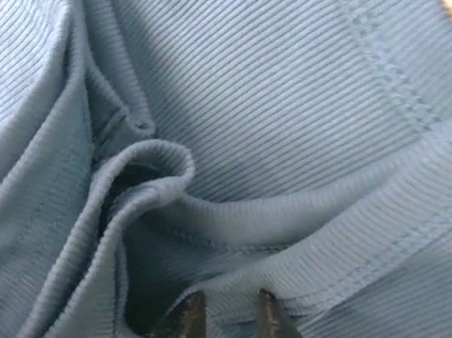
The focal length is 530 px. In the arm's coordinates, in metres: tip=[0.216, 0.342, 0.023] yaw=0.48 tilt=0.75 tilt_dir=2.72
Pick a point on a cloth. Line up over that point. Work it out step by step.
Cloth: pixel (155, 112)
Spot straight below the gripper: (229, 308)
Error right in the picture ≈ -0.026 m
Error up in the picture ≈ 0.053 m
Picture right, in the arm's axes = (cos(yaw), sin(yaw)) = (cos(0.48), sin(0.48)) = (0.887, 0.462)
Picture up, in the arm's axes = (-sin(yaw), cos(yaw)) = (-0.462, 0.887)
Move = error right × picture right + error up × picture up = -0.026 × (0.887, 0.462) + 0.053 × (-0.462, 0.887) = (-0.048, 0.035) m
Target = tip + move = (0.216, 0.342) + (-0.048, 0.035) = (0.168, 0.377) m
Length of the move = √((-0.048)² + 0.035²) = 0.059 m
Lined up before moving (within 0.02 m)? 0.059 ≥ 0.02, so no
